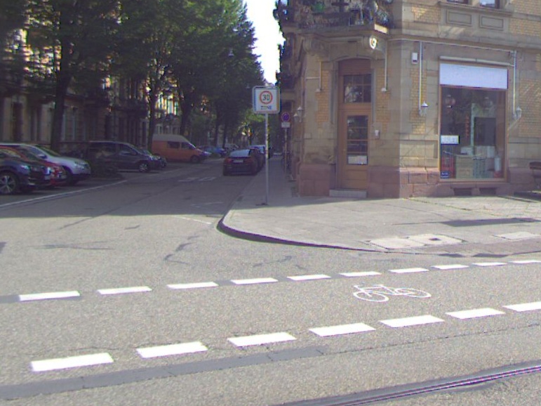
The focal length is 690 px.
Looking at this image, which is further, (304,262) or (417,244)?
(417,244)

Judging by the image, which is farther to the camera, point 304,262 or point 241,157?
point 241,157

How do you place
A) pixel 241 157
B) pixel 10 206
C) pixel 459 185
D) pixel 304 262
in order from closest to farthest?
pixel 304 262 < pixel 10 206 < pixel 459 185 < pixel 241 157

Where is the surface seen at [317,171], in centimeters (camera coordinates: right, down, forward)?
(138, -87, 1982)

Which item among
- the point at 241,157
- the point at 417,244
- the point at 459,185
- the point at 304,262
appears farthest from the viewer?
the point at 241,157

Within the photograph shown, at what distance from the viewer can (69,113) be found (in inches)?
1985

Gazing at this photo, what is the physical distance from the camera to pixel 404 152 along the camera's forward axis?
18.6 m

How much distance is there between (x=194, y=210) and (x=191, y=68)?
38.5m

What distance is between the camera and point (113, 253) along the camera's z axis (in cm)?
984

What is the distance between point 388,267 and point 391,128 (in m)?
10.3

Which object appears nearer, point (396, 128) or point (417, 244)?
point (417, 244)

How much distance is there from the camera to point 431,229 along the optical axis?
12351 mm

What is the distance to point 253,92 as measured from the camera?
18219 millimetres

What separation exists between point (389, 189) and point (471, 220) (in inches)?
213

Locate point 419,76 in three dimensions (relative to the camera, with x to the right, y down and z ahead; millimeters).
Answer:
(4145, -3346, 18607)

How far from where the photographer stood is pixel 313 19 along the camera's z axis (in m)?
19.5

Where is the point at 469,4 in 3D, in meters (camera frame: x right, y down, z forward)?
(5.72, -5.46, 18.95)

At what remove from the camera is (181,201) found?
19021 millimetres

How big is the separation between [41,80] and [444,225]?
2529cm

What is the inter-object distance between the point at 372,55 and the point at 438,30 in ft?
6.45

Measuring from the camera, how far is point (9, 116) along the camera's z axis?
130 ft

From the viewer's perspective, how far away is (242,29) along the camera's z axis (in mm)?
64747

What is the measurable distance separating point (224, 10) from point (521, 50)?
153ft
